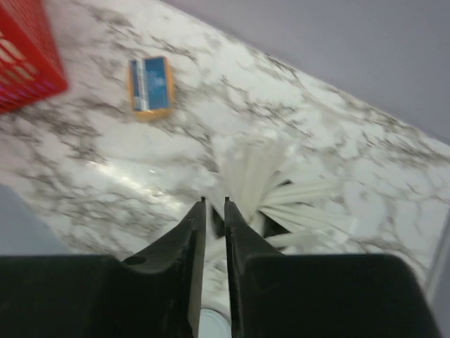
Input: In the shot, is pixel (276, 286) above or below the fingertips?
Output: below
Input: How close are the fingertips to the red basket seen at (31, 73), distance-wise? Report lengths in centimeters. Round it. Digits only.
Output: 43
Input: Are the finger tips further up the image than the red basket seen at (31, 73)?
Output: no
